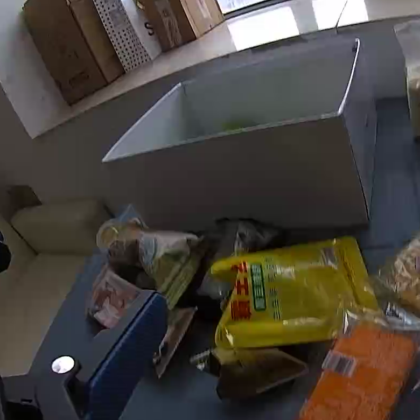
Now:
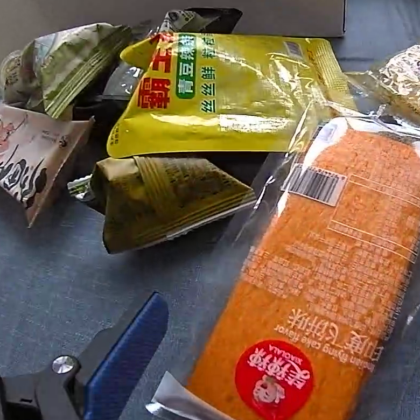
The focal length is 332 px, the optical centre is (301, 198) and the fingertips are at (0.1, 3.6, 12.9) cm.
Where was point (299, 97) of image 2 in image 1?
[333, 300]
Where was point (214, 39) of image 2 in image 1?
[273, 262]
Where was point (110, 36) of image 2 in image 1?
[197, 247]
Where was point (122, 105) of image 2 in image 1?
[217, 306]
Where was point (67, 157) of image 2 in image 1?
[182, 336]
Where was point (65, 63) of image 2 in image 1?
[169, 269]
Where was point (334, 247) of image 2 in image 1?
[349, 399]
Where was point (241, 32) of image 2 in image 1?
[290, 241]
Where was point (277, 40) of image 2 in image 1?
[316, 250]
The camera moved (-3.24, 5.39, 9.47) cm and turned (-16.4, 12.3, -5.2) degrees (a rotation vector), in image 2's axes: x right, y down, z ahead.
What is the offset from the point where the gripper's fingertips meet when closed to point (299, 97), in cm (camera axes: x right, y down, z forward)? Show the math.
Same point in image 1: (333, 300)
Lens distortion: too large to triangulate
Estimated depth ≈ 15.9 cm
Right of the camera ≈ -0.1 cm
Down from the camera ≈ -5.0 cm
Offset = (right, down, depth) - fingertips = (-0.1, -5.0, 15.9) - (0.1, 3.6, 12.9) = (-0.2, -8.6, 3.0) cm
Would closing now pinch that exact spot? no
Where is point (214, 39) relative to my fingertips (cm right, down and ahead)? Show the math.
Same point in image 1: (273, 262)
Lens distortion: too large to triangulate
Estimated depth ≈ 14.7 cm
Right of the camera ≈ -4.3 cm
Down from the camera ≈ -7.9 cm
Offset = (right, down, depth) - fingertips = (-4.3, -7.9, 14.7) - (0.1, 3.6, 12.9) = (-4.4, -11.5, 1.8) cm
Would closing now pinch that exact spot? no
